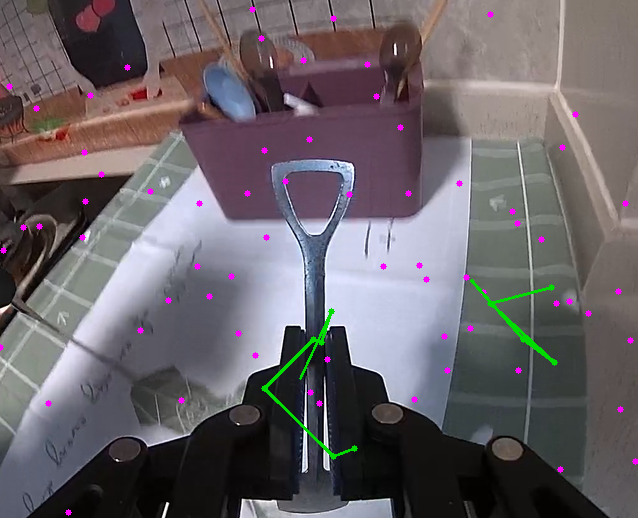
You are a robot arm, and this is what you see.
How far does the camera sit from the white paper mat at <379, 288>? 27 centimeters.
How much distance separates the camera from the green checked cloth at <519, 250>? 26 centimeters.
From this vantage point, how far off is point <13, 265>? 34 centimeters.
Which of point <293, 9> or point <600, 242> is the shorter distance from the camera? Point <600, 242>.
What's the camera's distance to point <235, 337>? 27 centimeters.
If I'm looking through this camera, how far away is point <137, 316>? 30 centimeters.
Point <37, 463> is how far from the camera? 21 centimeters.
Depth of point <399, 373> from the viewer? 23 centimeters.
